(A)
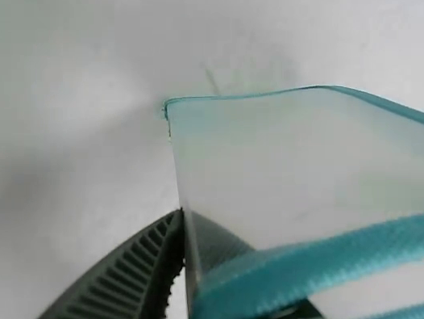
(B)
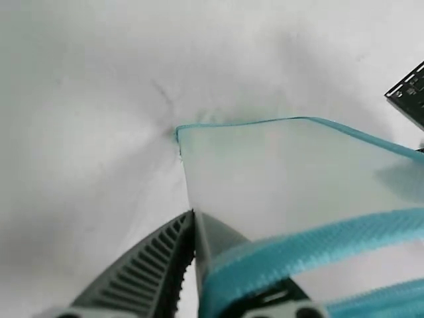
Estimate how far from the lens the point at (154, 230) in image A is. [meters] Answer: 0.124 metres.
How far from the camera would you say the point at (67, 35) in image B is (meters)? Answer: 0.276 metres.
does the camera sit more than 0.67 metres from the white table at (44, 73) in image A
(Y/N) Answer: N.
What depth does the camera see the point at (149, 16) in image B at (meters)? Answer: 0.280 metres.
